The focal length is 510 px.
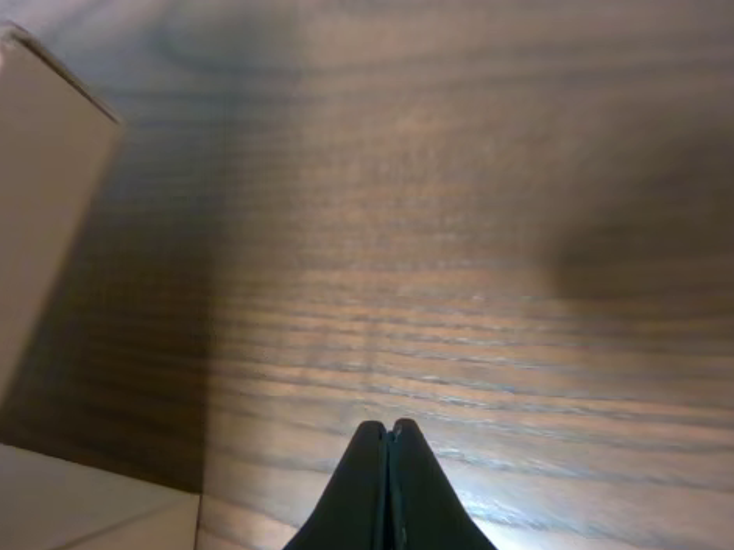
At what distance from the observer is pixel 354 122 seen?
0.19 metres

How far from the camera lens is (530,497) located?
153 millimetres

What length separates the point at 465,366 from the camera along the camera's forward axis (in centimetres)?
16.6

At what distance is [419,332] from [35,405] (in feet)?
0.65

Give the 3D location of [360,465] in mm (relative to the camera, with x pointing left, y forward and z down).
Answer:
(1, 73, 28)

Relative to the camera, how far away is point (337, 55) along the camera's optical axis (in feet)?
0.66

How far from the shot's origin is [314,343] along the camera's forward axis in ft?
0.62

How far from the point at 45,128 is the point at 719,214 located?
0.19m

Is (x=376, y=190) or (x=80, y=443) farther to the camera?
(x=80, y=443)

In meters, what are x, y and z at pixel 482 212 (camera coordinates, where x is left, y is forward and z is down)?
(-0.039, 0.170, -0.021)

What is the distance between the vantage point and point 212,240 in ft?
0.71

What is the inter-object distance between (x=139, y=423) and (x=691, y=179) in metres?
0.23

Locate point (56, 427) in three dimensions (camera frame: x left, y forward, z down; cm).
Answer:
(14.6, 24.1, 7.2)

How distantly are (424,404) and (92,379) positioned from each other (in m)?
0.16

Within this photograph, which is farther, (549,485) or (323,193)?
(323,193)

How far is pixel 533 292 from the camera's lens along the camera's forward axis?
16.0 cm

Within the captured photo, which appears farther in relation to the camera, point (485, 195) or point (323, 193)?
point (323, 193)

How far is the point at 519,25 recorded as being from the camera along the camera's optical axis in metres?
0.17

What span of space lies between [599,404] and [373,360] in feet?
0.24

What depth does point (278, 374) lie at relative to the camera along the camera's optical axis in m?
0.20

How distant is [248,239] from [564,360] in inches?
5.07

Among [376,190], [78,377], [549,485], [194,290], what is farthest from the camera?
[78,377]

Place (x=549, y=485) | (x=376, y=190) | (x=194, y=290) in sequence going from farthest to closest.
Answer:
(x=194, y=290) → (x=376, y=190) → (x=549, y=485)
